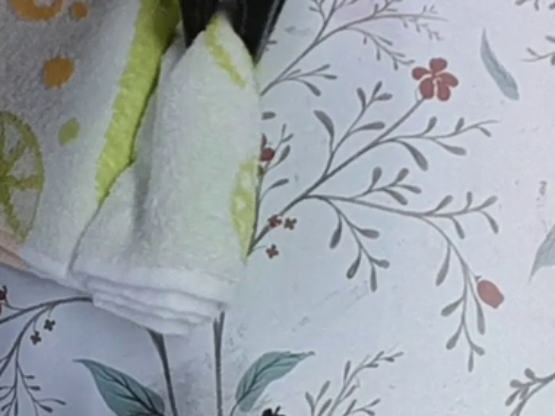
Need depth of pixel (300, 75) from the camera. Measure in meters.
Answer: 0.17 m
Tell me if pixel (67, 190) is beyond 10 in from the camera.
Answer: no
